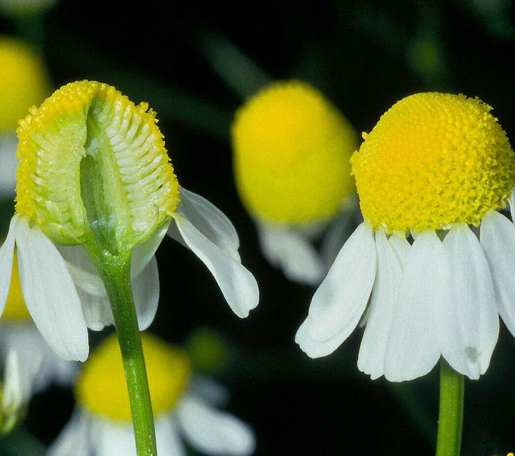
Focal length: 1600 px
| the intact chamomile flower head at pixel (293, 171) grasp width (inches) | 0.3 |
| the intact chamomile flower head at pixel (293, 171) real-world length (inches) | 0.5 |
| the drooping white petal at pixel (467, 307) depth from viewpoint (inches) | 2.4 |
